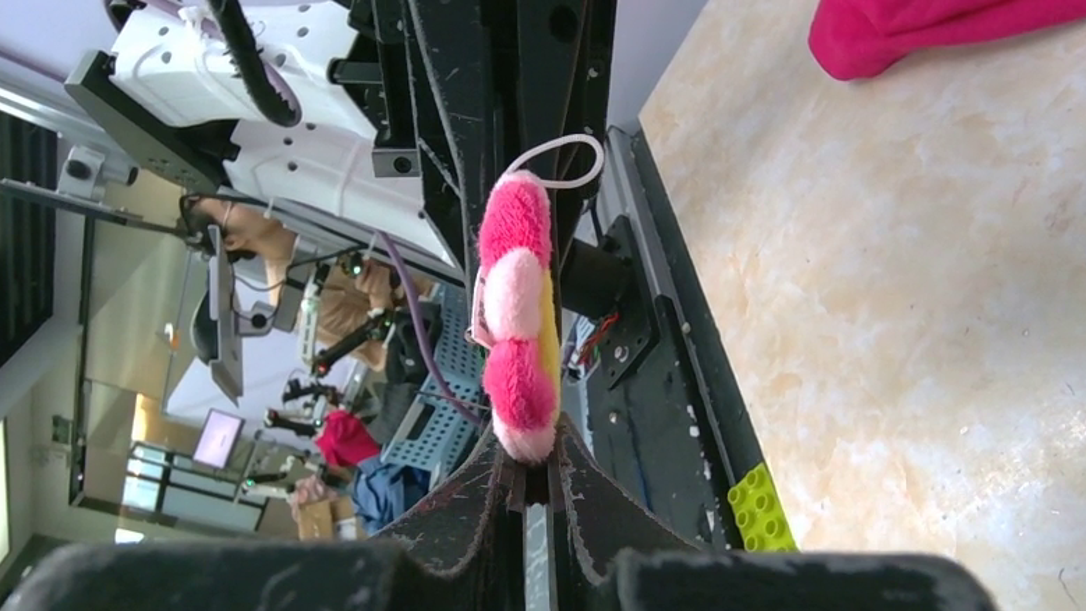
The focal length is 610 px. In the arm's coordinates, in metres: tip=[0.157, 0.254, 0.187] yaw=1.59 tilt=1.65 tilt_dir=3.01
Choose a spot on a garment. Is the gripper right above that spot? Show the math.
Garment: at (866, 31)
Spot straight below the gripper: (989, 591)
Offset right in the picture: about 0.114 m, after correcting for the viewing angle (in raw pixels, the point is left of the landing spot)
Offset up in the picture: about 0.255 m
Picture right, in the arm's axes = (cos(yaw), sin(yaw)) = (cos(1.59), sin(1.59)) = (-0.019, 1.000)
Picture up, in the arm's axes = (-sin(yaw), cos(yaw)) = (-1.000, -0.019)
Move = offset right * picture right + offset up * picture up = 0.114 * (-0.019, 1.000) + 0.255 * (-1.000, -0.019) = (-0.257, 0.109) m
Target = tip + move = (0.157, 0.254) + (-0.257, 0.109) = (-0.100, 0.363) m
Length of the move = sqrt((-0.257)^2 + 0.109^2) = 0.279 m
Lined up (within 0.02 m)? 0.279 >= 0.02, so no
